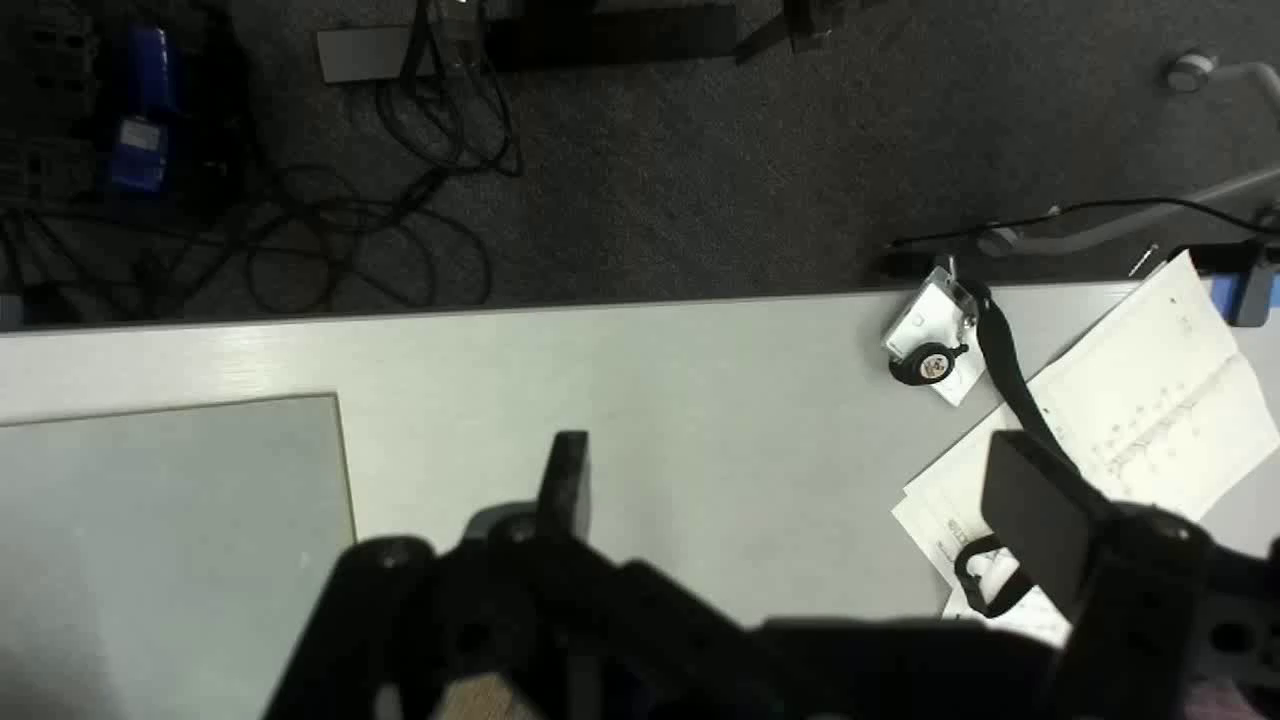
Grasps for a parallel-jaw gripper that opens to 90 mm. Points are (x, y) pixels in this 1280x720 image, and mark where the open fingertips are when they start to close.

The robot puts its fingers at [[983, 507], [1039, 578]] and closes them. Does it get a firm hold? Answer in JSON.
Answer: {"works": false, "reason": "misses"}

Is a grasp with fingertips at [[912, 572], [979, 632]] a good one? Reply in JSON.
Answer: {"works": false, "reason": "misses"}

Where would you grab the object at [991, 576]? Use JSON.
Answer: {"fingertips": [[954, 603], [1008, 558]]}

